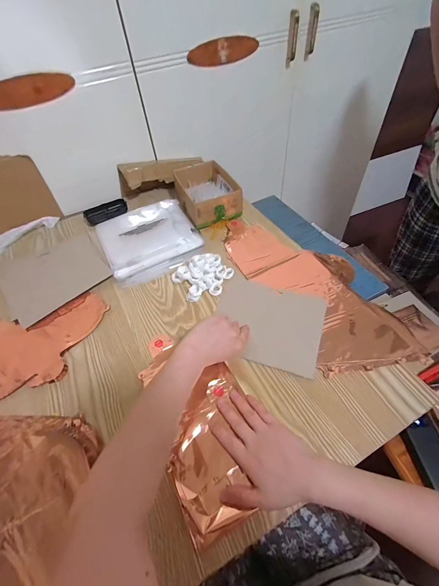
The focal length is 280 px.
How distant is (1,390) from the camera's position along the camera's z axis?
1.494 ft

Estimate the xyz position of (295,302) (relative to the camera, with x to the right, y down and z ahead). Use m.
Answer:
(0.143, 0.018, 0.522)

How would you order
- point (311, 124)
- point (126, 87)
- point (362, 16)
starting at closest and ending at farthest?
1. point (126, 87)
2. point (362, 16)
3. point (311, 124)

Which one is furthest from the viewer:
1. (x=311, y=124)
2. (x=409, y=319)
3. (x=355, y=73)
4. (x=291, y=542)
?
(x=311, y=124)

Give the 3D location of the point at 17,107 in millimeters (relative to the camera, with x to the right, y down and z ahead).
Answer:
(-430, -393, 589)

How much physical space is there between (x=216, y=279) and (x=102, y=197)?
0.466 m

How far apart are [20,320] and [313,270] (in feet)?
1.927

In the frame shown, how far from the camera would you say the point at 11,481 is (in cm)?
37.1

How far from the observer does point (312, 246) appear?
67.4 centimetres

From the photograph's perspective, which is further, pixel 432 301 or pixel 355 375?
pixel 432 301

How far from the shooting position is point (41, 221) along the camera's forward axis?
739 mm

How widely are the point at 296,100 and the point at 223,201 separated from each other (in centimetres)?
85.7

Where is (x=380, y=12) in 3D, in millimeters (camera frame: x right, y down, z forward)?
(509, -886, 878)

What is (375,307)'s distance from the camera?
1.692 feet

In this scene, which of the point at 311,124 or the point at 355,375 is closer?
the point at 355,375

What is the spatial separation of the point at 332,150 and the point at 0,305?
1.328 metres

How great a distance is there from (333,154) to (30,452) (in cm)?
142.2

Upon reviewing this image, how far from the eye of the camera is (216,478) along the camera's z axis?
1.170ft

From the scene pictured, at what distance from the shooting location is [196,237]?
0.663 metres

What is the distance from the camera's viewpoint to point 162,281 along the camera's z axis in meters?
0.588

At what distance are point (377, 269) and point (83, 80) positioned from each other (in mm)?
931

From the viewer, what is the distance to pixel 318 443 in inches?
14.79

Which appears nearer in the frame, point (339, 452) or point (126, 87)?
point (339, 452)
